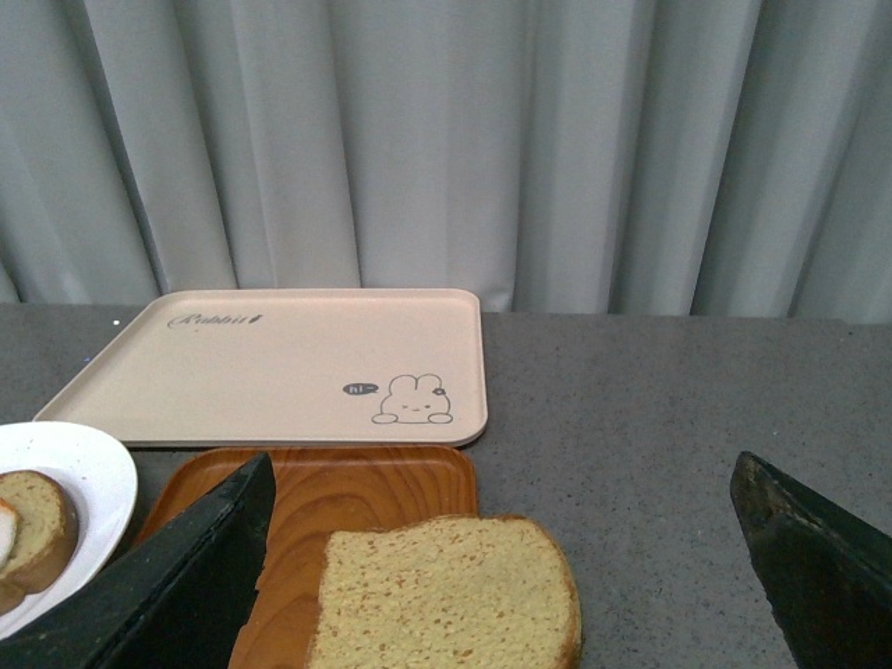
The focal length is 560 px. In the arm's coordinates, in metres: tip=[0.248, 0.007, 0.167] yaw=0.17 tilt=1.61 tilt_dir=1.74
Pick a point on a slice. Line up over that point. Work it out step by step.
Slice: pixel (448, 591)
Going straight down, the gripper lands: below the image
Error right in the image: about -0.013 m
Error up in the image: about 0.125 m
Image right, in the arm's axes = (cos(yaw), sin(yaw)) = (cos(0.17), sin(0.17)) = (0.986, 0.169)
Image up, in the arm's axes = (-sin(yaw), cos(yaw)) = (-0.169, 0.986)
Move = error right * image right + error up * image up = -0.013 * (0.986, 0.169) + 0.125 * (-0.169, 0.986) = (-0.034, 0.121) m
Target = tip + move = (0.248, 0.007) + (-0.034, 0.121) = (0.214, 0.128) m
Length of the move = sqrt((-0.034)^2 + 0.121^2) = 0.126 m
Lined up before the move (within 0.02 m)? 0.126 >= 0.02, so no
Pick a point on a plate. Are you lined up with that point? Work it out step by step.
Plate: pixel (88, 460)
Going straight down, the gripper lands: below the image
Error right in the image: about -0.273 m
Error up in the image: about 0.232 m
Image right, in the arm's axes = (cos(yaw), sin(yaw)) = (cos(0.17), sin(0.17)) = (0.986, 0.169)
Image up, in the arm's axes = (-sin(yaw), cos(yaw)) = (-0.169, 0.986)
Move = error right * image right + error up * image up = -0.273 * (0.986, 0.169) + 0.232 * (-0.169, 0.986) = (-0.308, 0.183) m
Target = tip + move = (0.248, 0.007) + (-0.308, 0.183) = (-0.060, 0.190) m
Length of the move = sqrt((-0.308)^2 + 0.183^2) = 0.358 m
Lined up (within 0.02 m)? 0.358 >= 0.02, so no
